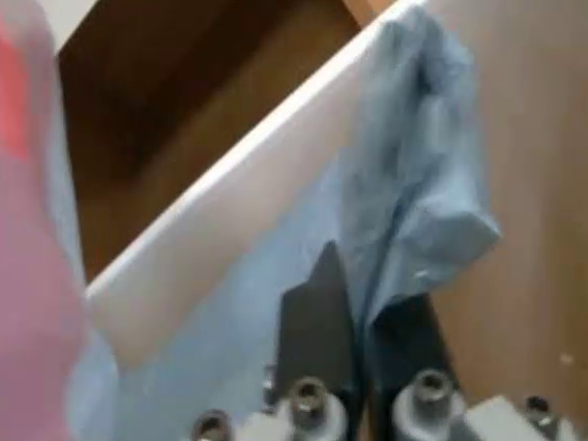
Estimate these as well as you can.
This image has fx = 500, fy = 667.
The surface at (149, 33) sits 69.5 centimetres from the camera.
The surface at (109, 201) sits 64.2 centimetres from the camera.
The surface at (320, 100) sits 19.9 centimetres from the camera.
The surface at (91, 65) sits 70.2 centimetres from the camera.
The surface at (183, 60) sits 68.1 centimetres from the camera.
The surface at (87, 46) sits 68.7 centimetres from the camera.
